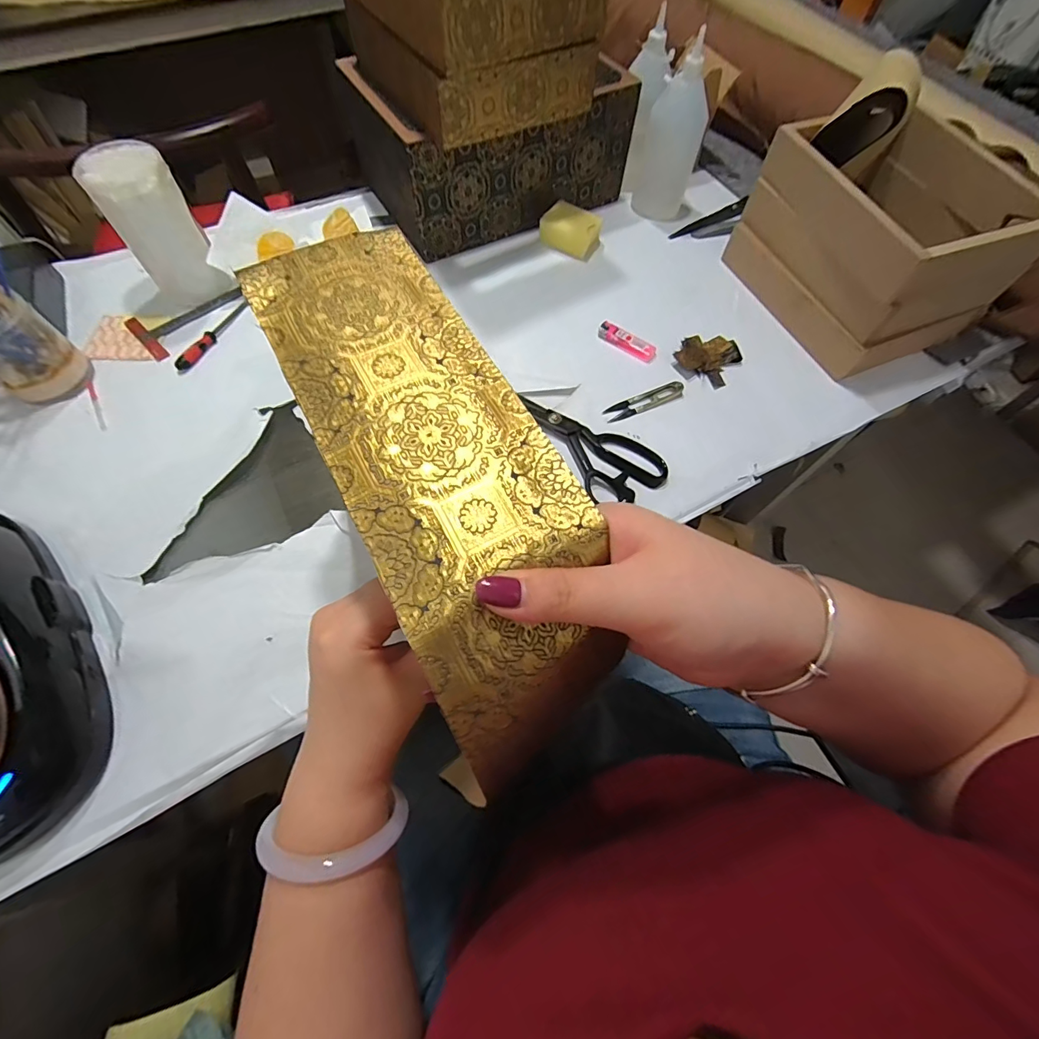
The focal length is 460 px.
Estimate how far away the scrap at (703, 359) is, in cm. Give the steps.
Endpoints: (684, 338), (736, 365)
Physical span ≈ 7.4 cm
Span in the image = √((736 - 684)² + (365 - 338)²) = 59 px
Depth = focal length · physical span / span in the image = 460 · 7.4 / 59 = 57.7 cm
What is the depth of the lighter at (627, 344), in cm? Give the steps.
Endpoints: (599, 326), (655, 358)
Physical span ≈ 8.2 cm
Span in the image = √((655 - 599)² + (358 - 326)²) = 64 px
Depth = focal length · physical span / span in the image = 460 · 8.2 / 64 = 58.9 cm
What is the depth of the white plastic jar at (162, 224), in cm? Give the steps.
Endpoints: (100, 144), (215, 296)
Physical span ≈ 22.4 cm
Span in the image = √((215 - 100)² + (296 - 144)²) = 191 px
Depth = focal length · physical span / span in the image = 460 · 22.4 / 191 = 53.9 cm
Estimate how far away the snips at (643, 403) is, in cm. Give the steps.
Endpoints: (604, 415), (684, 385)
Physical span ≈ 10.1 cm
Span in the image = √((684 - 604)² + (415 - 385)²) = 85 px
Depth = focal length · physical span / span in the image = 460 · 10.1 / 85 = 54.7 cm
